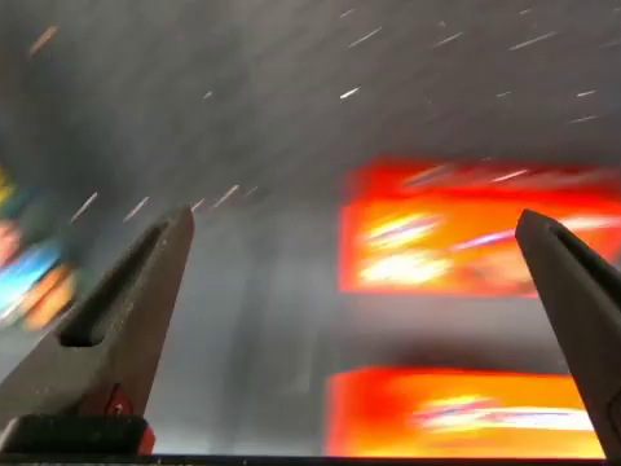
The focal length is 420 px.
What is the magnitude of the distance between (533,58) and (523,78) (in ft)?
0.041

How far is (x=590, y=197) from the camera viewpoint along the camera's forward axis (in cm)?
30.8

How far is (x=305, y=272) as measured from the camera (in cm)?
39.1

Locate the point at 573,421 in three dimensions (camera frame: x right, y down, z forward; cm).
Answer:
(12.2, 8.8, 19.1)

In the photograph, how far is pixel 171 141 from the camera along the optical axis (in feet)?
1.030

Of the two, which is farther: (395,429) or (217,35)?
(217,35)

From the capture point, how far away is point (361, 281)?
0.372 m

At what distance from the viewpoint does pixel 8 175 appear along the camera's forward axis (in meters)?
0.351

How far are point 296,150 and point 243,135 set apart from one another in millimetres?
39

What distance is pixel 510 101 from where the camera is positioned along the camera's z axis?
10.70 inches

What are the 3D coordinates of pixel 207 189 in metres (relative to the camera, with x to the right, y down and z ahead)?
(-0.082, -0.035, 0.342)

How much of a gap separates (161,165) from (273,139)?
92mm

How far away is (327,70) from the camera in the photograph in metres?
0.268

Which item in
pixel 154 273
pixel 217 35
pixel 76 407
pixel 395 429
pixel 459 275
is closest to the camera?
pixel 76 407

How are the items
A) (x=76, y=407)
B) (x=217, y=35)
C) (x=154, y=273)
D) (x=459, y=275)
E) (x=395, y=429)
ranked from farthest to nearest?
(x=459, y=275)
(x=217, y=35)
(x=395, y=429)
(x=154, y=273)
(x=76, y=407)

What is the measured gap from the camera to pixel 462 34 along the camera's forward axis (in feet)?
0.806

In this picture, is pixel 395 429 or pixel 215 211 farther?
pixel 215 211

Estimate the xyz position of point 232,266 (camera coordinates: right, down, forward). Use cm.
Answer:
(-7.2, 3.0, 39.5)

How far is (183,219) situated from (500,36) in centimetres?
22.5

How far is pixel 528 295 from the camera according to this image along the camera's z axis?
352 mm

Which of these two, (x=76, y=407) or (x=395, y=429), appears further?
(x=395, y=429)

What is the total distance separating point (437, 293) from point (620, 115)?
0.182 m
